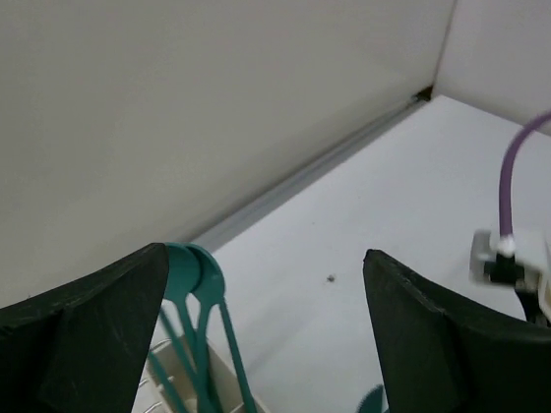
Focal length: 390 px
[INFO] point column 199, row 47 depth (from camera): 16 in.
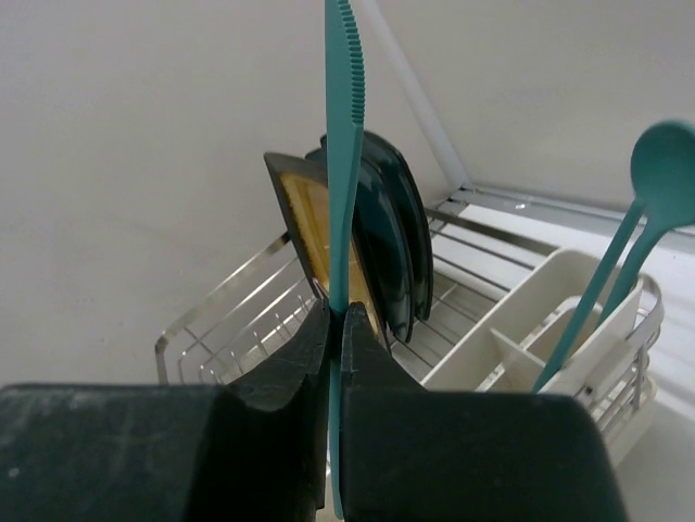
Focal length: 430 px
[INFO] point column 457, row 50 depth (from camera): 21 in.
